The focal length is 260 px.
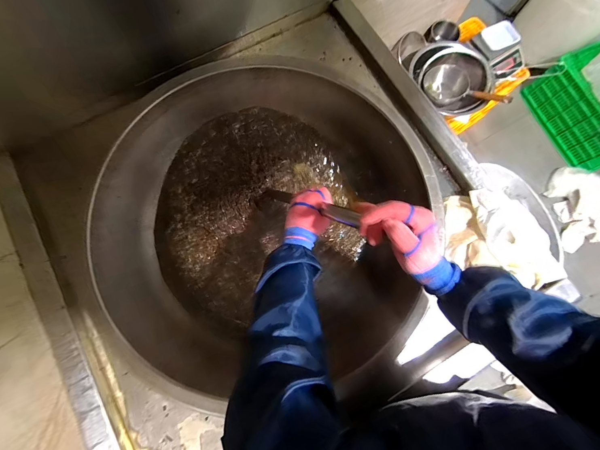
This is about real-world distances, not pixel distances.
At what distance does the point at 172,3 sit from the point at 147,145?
358mm

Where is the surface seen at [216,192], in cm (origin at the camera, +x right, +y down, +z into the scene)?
(-21.3, -8.3, 67.3)

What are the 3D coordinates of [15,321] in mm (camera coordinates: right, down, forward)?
(-502, 171, 465)

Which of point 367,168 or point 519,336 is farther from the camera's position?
point 367,168

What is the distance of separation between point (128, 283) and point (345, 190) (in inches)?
22.54

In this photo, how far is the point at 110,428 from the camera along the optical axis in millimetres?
508

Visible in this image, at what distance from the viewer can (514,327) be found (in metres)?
0.285

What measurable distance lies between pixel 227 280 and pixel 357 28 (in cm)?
76.6

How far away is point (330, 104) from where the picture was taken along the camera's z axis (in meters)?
0.699

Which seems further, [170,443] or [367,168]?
[367,168]

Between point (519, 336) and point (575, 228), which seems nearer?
point (519, 336)

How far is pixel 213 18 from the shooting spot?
26.72 inches

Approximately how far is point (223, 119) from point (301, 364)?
633mm

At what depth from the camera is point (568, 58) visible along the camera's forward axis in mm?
1537

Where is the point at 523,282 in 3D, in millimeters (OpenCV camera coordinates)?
(482, 123, 566)

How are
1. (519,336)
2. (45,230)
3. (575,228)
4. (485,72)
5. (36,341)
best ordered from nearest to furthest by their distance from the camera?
(519,336), (36,341), (45,230), (485,72), (575,228)

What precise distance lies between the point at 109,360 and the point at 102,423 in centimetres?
10.9

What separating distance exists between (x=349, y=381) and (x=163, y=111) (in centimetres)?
74.8

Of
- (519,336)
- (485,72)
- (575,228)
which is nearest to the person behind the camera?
(519,336)

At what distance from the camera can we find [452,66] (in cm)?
114.6

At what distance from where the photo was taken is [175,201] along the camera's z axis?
0.672 meters

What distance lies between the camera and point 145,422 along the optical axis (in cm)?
53.3

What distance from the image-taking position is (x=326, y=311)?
66.9 cm
